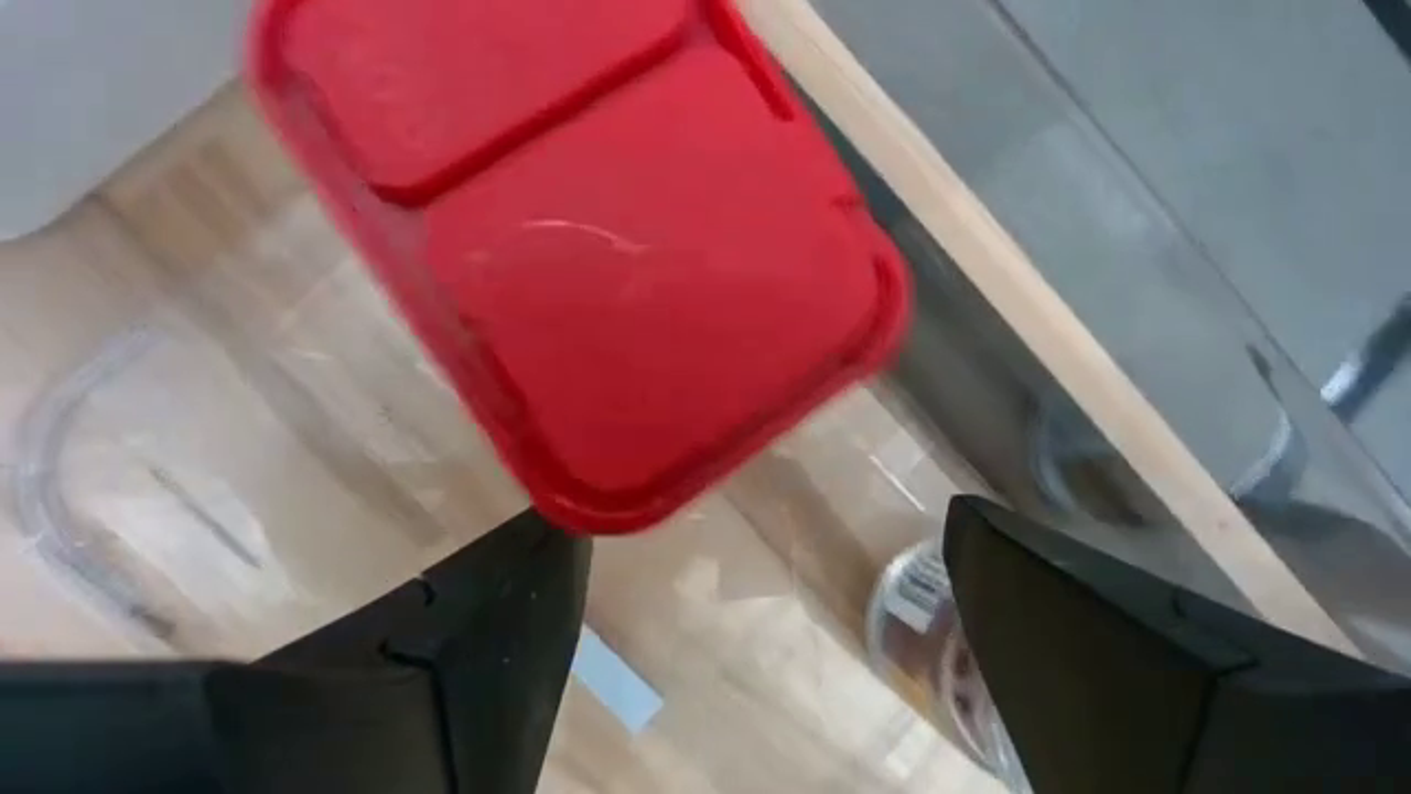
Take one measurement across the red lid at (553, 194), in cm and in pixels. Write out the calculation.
True span ≈ 4.6 cm
Opposite edges: (397, 304), (761, 48)
Apparent span = sqrt((761 - 397)^2 + (304 - 48)^2) = 445 px
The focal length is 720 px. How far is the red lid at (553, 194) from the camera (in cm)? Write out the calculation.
Distance from the camera = focal length * true span / apparent span = 720 * 4.6 / 445 = 7.4 cm
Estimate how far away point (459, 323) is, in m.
0.070
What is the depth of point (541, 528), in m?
0.088
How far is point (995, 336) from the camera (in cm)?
15.3
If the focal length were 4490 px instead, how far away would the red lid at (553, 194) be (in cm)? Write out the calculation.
Distance from the camera = focal length * true span / apparent span = 4490 * 4.6 / 445 = 46.4 cm
